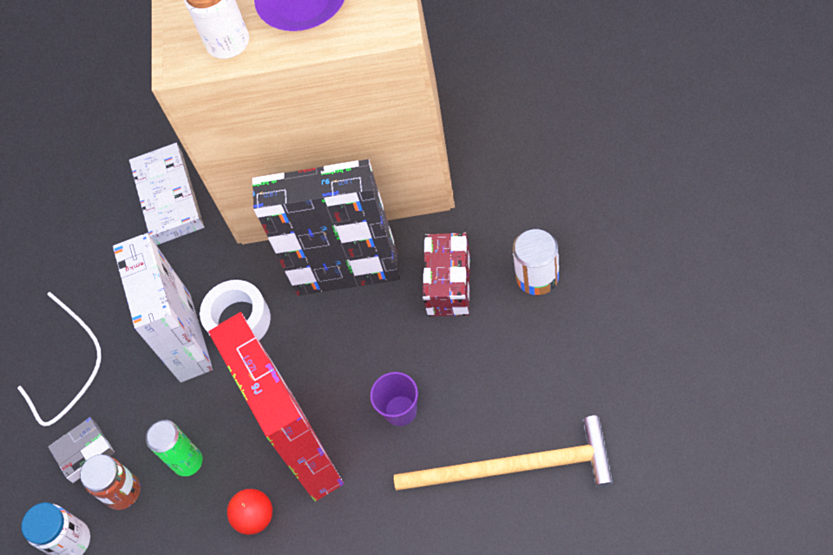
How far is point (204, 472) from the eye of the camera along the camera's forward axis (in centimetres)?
184.7

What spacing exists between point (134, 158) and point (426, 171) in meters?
0.600

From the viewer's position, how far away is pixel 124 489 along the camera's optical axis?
1785 mm

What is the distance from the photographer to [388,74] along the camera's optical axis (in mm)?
1658

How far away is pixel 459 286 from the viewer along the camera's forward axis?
1.857 metres

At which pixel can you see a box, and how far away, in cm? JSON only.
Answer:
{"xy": [275, 407], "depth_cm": 153.8}

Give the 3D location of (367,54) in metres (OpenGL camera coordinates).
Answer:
(-0.071, 0.324, -1.614)

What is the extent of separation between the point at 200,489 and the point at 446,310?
507mm

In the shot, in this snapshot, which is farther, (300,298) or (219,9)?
(300,298)

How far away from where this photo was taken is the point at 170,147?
83.48 inches

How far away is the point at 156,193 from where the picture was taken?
2075 mm

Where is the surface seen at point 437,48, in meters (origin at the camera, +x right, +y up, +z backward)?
(0.042, 0.452, -2.192)

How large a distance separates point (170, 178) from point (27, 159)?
33.0cm

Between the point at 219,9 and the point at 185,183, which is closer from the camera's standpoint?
the point at 219,9

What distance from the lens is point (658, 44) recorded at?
6.975 ft

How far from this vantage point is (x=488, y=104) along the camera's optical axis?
211.3 centimetres

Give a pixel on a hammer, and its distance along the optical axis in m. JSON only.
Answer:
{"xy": [521, 463], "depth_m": 1.757}

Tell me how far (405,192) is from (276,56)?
40.5 centimetres

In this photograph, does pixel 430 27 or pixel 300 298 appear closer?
pixel 300 298
